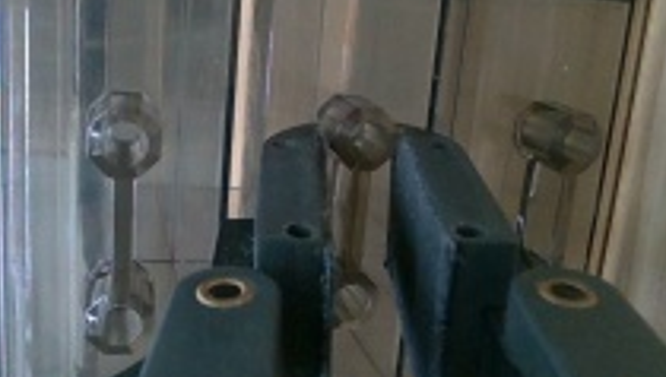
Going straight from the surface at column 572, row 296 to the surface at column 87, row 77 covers 0.07 meters.
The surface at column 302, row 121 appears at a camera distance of 0.09 meters.
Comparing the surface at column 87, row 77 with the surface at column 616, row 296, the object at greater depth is the surface at column 87, row 77.
